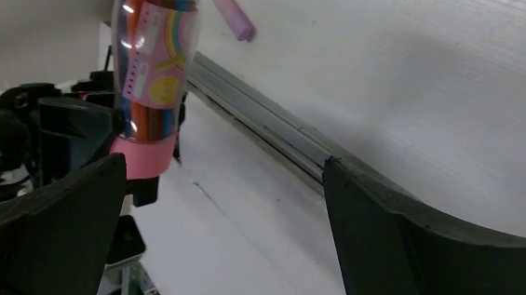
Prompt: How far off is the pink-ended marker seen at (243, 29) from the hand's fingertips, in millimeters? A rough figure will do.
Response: 340

